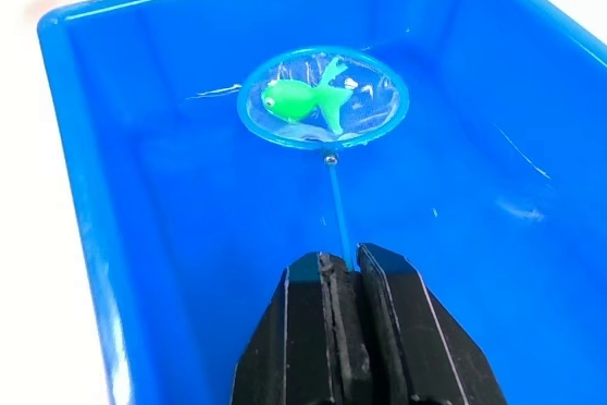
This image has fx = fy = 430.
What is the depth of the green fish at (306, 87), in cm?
19.3
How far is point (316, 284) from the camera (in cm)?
7.3
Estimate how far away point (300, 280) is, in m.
0.074
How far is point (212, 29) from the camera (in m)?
0.209
